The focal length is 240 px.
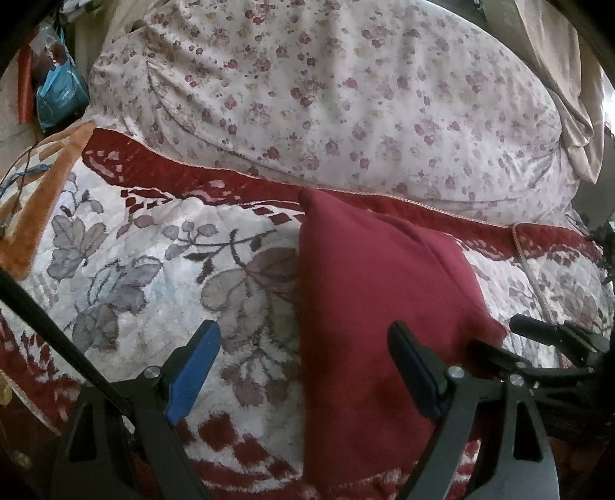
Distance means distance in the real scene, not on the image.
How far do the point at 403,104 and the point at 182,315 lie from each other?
0.516 meters

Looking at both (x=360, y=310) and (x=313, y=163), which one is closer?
(x=360, y=310)

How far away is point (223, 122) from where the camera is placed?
390 mm

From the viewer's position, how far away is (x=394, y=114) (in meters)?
0.383

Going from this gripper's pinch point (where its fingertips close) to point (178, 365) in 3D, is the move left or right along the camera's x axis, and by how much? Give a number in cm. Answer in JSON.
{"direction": "left", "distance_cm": 4.7}

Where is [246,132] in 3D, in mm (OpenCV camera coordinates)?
(-111, -240, 400)

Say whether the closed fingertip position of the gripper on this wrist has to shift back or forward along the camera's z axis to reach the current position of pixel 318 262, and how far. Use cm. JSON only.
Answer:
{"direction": "forward", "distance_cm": 5.3}

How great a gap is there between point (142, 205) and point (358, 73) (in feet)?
1.561

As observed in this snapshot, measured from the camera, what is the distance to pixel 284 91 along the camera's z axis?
0.380 metres

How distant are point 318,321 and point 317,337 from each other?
11 mm

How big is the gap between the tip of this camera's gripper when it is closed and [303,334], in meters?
0.036

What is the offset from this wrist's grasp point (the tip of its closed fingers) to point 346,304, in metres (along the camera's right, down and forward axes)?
(0.029, -0.002, 0.026)

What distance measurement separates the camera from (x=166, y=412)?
5.2cm

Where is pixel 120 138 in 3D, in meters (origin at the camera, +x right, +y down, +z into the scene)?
(-0.388, -0.251, 0.338)

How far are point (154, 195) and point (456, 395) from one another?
1.527 feet

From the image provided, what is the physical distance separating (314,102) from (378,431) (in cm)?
48.2

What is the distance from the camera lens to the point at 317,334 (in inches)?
5.93

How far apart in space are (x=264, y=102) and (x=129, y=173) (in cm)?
30.0

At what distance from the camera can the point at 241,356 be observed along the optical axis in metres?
0.182

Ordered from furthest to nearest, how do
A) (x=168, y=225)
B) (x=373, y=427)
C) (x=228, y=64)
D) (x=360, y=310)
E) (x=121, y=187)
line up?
(x=228, y=64) → (x=121, y=187) → (x=168, y=225) → (x=360, y=310) → (x=373, y=427)

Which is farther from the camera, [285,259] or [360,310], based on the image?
[285,259]

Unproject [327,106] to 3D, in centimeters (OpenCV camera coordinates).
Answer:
(4.5, -28.6, 38.1)

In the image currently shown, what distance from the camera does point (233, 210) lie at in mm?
327

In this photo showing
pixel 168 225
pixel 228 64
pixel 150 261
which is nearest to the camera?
pixel 150 261

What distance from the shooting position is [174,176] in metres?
0.392

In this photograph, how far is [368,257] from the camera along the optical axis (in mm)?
189
